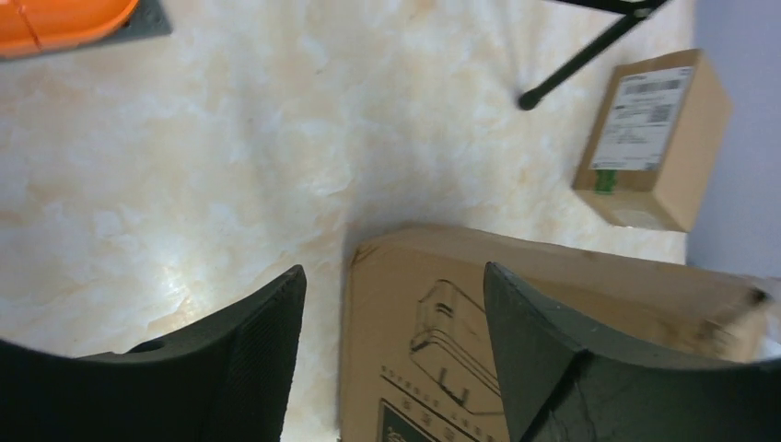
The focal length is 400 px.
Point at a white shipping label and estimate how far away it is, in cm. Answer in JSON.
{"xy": [652, 91], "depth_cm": 45.6}
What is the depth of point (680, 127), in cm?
42.4
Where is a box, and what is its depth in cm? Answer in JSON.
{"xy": [658, 133], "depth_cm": 43.2}
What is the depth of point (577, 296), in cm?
18.1
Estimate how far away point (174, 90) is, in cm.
24.8
